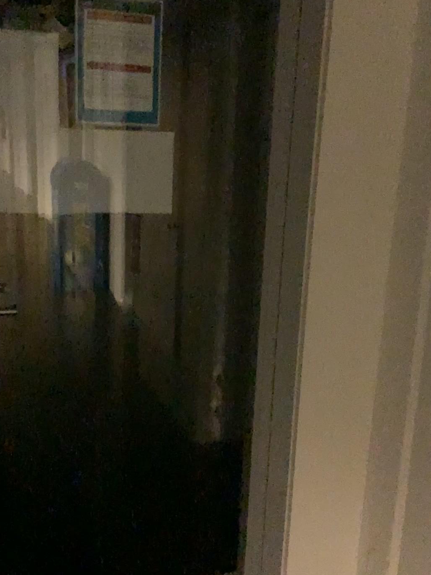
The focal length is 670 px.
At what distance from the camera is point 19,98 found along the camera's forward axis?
1.55 m

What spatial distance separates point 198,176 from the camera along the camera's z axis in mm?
2878

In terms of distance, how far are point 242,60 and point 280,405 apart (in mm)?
1519

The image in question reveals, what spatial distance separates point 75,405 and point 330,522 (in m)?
1.70

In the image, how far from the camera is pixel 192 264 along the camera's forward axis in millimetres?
3135

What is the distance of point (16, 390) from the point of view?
3654mm

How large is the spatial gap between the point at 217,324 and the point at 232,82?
1.04m

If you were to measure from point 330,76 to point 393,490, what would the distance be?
4.01ft

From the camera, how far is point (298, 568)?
2171mm

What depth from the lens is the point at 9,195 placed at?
62.9 inches

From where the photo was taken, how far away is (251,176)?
111 inches

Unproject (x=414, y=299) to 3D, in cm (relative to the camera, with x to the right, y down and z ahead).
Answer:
(56, 3, 190)

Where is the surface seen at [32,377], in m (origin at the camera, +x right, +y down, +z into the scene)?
(-1.04, 0.51, 3.80)

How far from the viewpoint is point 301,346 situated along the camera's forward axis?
194 cm

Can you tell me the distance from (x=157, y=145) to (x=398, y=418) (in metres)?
1.06

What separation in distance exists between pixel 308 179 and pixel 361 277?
1.10ft

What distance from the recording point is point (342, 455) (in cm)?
210

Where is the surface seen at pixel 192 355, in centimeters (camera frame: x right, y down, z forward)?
(-11, 32, 322)
